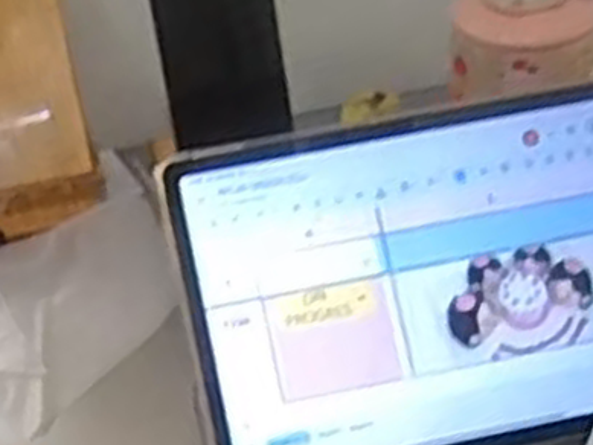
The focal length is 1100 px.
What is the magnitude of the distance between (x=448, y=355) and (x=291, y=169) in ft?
0.376

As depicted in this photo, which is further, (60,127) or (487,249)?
(60,127)

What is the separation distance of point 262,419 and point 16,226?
0.887ft

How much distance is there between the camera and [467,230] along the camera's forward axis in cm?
53.1

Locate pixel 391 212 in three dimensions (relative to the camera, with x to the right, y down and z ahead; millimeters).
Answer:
(45, -5, 528)

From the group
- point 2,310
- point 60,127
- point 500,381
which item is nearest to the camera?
point 500,381

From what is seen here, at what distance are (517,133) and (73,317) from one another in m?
0.267

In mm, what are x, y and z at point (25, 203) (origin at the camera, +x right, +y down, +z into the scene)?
(-171, -12, 685)

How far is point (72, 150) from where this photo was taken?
70.8cm

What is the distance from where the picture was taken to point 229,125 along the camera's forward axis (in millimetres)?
677

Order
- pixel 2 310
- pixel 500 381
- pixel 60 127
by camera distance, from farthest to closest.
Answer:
pixel 60 127
pixel 2 310
pixel 500 381

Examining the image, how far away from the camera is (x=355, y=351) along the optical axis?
51.3 cm

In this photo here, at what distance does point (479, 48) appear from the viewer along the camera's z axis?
0.671 metres

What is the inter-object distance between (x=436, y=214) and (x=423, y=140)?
3.6 cm

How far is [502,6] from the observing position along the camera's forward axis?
670 mm

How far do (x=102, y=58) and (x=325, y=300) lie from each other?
32.4 centimetres

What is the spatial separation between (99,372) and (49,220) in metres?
0.149

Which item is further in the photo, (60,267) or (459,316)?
(60,267)

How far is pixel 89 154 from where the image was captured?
2.330 ft

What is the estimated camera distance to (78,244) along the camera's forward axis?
0.666 meters

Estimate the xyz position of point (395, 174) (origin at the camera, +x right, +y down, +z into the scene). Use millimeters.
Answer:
(47, -23, 532)

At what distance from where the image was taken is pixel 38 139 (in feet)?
2.300

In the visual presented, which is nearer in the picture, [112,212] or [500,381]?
[500,381]
